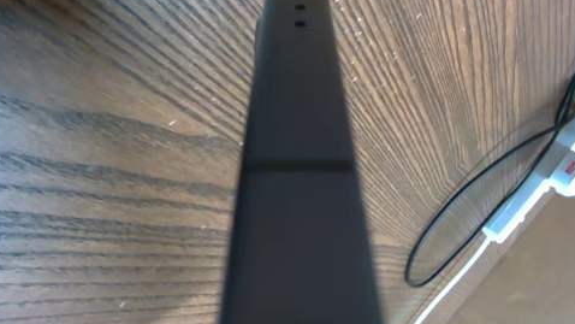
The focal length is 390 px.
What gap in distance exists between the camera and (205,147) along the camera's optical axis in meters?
0.144

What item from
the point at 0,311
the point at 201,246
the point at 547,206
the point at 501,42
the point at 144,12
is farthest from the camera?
the point at 547,206

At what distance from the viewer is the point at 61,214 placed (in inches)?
4.83

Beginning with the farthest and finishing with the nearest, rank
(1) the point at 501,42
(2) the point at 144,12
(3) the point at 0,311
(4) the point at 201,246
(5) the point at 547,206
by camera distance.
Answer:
(5) the point at 547,206 > (1) the point at 501,42 > (4) the point at 201,246 > (3) the point at 0,311 > (2) the point at 144,12

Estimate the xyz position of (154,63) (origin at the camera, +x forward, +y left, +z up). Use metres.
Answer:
(0.115, 0.039, 0.029)

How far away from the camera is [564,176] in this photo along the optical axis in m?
0.480

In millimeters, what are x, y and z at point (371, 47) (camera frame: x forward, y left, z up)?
(172, -37, 50)

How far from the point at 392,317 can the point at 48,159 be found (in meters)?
0.465

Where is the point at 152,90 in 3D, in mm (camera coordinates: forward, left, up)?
(119, 41, 21)

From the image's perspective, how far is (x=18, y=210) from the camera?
0.113 m

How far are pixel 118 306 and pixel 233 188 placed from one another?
0.089m

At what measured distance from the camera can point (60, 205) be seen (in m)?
0.121

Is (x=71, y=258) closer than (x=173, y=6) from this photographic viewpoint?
No

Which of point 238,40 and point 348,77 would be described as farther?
point 348,77

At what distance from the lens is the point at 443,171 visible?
0.313 meters

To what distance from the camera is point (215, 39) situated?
123 millimetres

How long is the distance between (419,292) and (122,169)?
0.460 metres

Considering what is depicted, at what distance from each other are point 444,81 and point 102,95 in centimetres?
19.1

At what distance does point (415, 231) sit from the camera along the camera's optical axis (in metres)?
0.353

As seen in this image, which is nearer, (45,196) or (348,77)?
(45,196)

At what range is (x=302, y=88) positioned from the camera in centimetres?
6.6

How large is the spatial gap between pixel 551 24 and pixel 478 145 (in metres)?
0.106

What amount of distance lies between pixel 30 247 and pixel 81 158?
0.034 m
